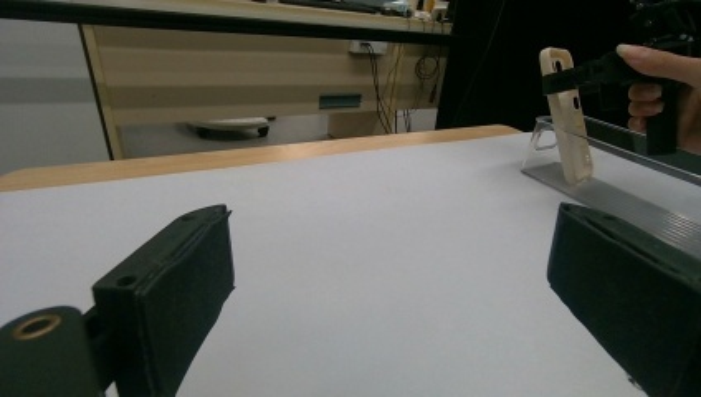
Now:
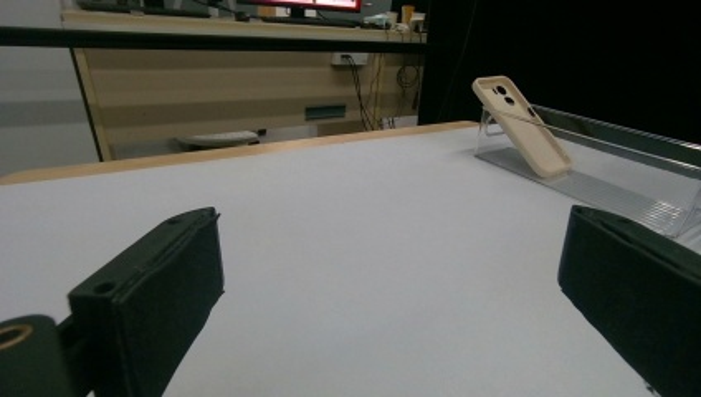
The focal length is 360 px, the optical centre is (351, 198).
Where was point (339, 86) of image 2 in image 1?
[356, 75]
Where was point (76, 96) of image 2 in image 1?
[84, 75]
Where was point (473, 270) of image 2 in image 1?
[545, 329]
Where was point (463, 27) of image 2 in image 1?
[491, 19]
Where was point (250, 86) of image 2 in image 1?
[264, 71]
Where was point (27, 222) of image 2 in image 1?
[24, 243]
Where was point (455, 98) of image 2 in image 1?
[476, 93]
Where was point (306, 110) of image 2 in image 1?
[320, 98]
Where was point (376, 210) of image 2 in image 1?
[421, 240]
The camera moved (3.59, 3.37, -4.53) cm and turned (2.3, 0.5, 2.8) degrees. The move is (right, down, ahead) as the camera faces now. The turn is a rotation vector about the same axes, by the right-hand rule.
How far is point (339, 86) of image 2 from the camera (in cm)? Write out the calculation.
Match in image 1: (356, 75)
Lens distortion: small
Corrected for the turn = (356, 75) rotated by (-2.3, -0.5, -2.8) degrees = (347, 91)
Shift in x = 347 − 339 = 8 px, too small to triangulate
Depth ≈ 165.2 cm
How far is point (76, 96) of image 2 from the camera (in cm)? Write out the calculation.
Match in image 1: (84, 75)
Lens distortion: small
Corrected for the turn = (84, 75) rotated by (-2.3, -0.5, -2.8) degrees = (77, 103)
Shift in y = 103 − 96 = 7 px, too small to triangulate
Depth ≈ 116.0 cm
